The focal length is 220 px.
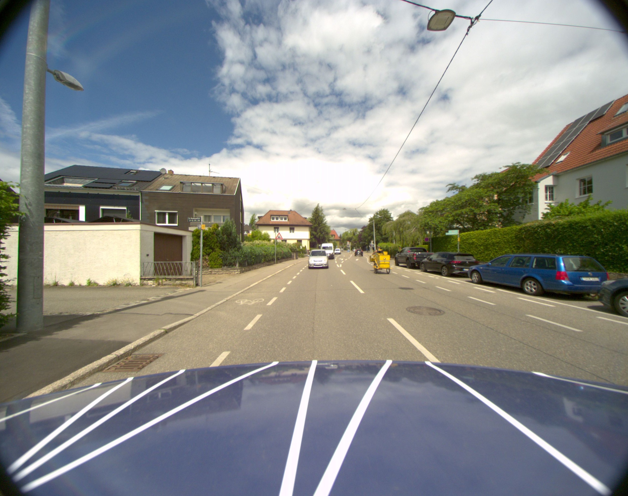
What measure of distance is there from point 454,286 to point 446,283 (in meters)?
0.80

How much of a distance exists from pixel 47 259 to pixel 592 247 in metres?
22.7

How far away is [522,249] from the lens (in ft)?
40.1

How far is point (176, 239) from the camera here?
12.1 meters

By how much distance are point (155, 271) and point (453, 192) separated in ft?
85.2

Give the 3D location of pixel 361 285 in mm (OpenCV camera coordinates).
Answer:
(2153, 1629, 10316)

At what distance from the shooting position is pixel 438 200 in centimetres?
2310

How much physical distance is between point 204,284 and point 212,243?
358 cm

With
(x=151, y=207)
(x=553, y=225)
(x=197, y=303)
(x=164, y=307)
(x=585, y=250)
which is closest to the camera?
(x=164, y=307)

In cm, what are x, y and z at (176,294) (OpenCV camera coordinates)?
(-525, 166, 838)

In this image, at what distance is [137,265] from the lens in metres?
9.26

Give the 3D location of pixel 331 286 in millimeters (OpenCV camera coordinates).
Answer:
(719, 1653, 10017)

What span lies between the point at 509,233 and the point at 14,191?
19.1 meters

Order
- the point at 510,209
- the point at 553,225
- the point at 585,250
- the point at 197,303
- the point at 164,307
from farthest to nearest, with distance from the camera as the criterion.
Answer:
the point at 510,209, the point at 553,225, the point at 585,250, the point at 197,303, the point at 164,307

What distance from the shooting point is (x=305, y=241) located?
49996mm

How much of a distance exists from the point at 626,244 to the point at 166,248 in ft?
62.9

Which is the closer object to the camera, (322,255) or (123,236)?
(123,236)

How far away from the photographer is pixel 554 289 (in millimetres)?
6805

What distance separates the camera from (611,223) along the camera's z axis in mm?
8424

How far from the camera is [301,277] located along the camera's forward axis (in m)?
13.5

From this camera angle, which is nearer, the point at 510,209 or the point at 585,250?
the point at 585,250

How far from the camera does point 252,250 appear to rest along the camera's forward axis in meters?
17.0
